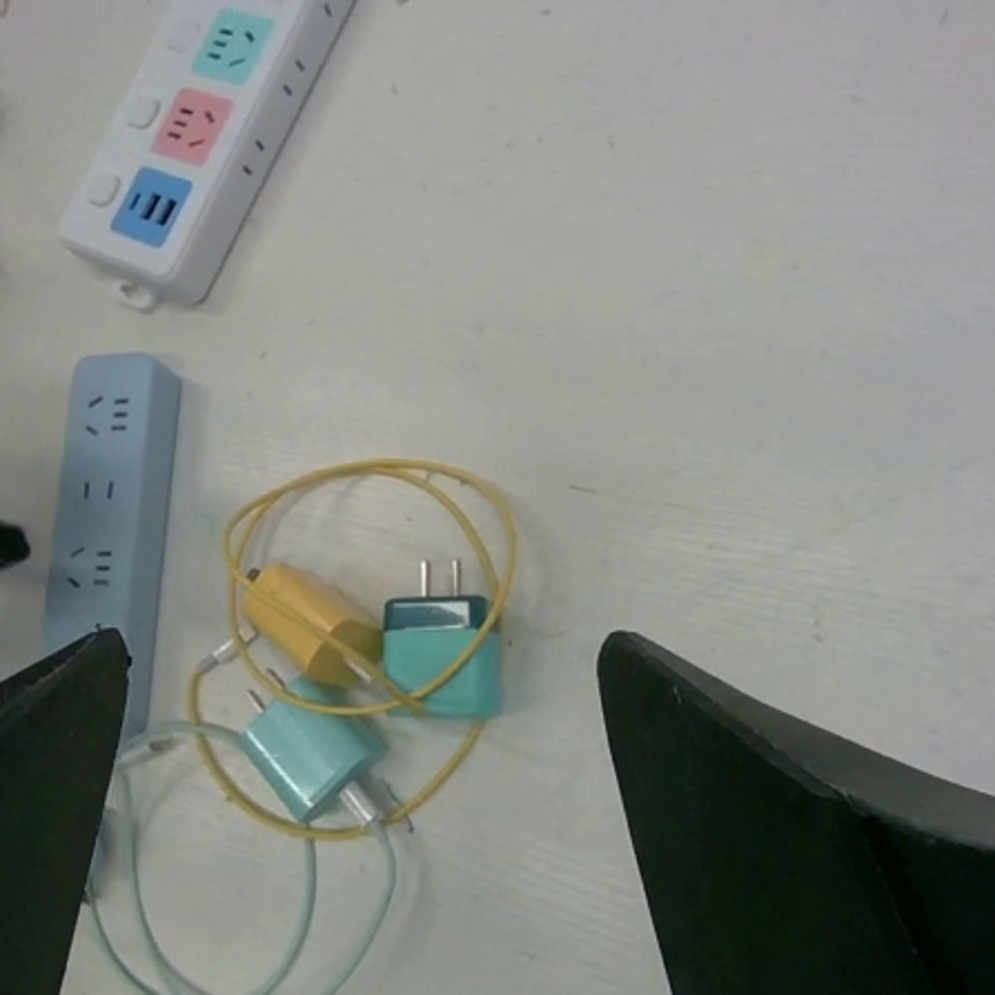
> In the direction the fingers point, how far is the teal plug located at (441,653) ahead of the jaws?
~94 millimetres
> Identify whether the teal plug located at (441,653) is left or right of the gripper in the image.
Right
